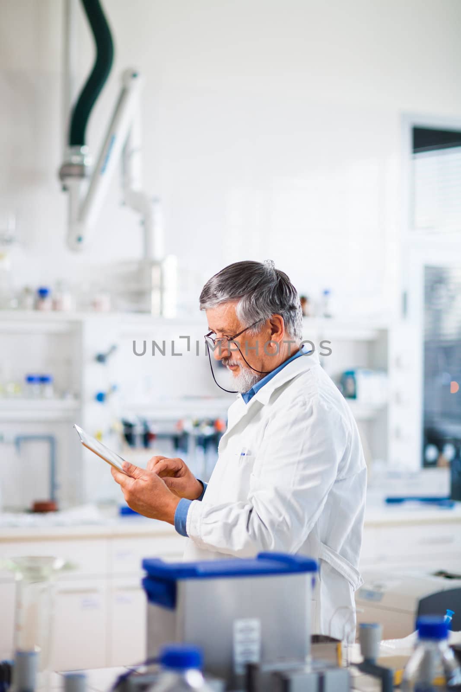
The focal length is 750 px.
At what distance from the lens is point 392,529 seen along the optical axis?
3.64 m

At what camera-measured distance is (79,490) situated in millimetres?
3689

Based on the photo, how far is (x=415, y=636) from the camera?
1.61 m

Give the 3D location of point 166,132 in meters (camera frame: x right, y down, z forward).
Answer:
(-0.35, -1.16, 4.08)

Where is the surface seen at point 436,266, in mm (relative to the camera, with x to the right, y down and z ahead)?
(1286, -495, 4652)

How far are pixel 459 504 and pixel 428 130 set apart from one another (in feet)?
7.60

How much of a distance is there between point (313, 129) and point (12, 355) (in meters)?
2.14

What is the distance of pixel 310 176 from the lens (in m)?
4.35

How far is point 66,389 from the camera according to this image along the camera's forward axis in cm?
386

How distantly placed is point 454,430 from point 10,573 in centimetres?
280

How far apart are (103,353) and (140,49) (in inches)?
67.2

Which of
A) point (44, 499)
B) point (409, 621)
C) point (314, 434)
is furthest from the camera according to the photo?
point (44, 499)

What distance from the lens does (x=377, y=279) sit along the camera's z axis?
4457 mm

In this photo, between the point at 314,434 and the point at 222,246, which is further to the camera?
the point at 222,246

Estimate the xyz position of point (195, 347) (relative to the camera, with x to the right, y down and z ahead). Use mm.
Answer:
(-188, 8, 4059)

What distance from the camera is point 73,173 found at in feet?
11.9

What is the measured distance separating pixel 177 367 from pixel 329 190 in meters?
1.39

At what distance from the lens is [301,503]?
151 centimetres

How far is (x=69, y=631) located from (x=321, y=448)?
2.04 metres

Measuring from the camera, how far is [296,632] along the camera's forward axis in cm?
110

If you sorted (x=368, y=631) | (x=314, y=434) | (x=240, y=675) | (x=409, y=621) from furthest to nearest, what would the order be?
(x=409, y=621), (x=314, y=434), (x=368, y=631), (x=240, y=675)

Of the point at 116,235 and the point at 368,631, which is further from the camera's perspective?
the point at 116,235
